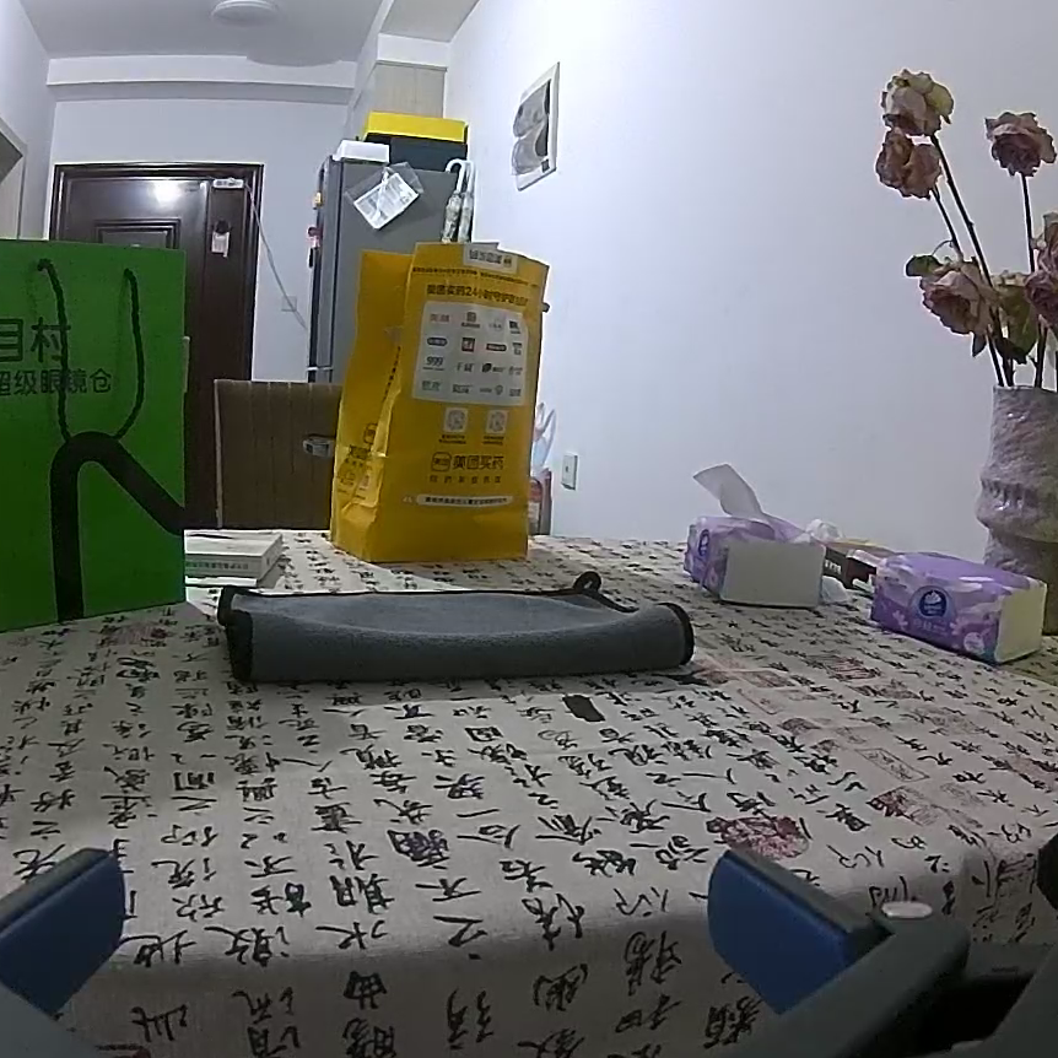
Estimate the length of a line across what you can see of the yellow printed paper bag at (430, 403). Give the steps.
Physical size ≈ 19.3 cm
Edge pixels: (343, 397), (534, 411)
Size in the image = √((534 − 343)² + (411 − 397)²) = 192 px
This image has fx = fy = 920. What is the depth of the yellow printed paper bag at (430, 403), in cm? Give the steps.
Depth = focal length × physical size / size in the image = 920 × 19.3 / 192 = 92.5 cm
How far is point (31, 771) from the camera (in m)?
0.38
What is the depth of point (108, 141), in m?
4.35
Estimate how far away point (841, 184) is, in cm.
118.1
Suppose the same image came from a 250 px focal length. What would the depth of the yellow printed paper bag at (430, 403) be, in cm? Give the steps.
Depth = focal length × physical size / size in the image = 250 × 19.3 / 192 = 25.1 cm
